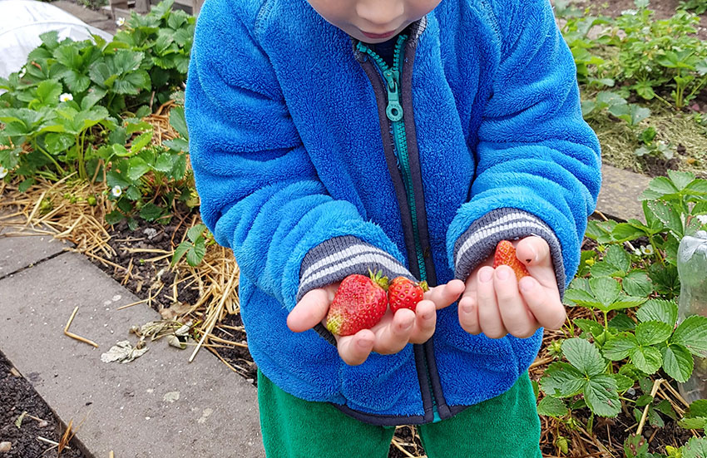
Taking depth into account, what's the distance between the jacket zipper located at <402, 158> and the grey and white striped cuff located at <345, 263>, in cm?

about 11.6 cm

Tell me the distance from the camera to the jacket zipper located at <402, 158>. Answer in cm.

about 78.6 cm

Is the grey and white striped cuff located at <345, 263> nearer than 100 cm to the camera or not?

yes

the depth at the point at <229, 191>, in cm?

about 77.5 cm

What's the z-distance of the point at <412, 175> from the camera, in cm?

about 78.9 cm

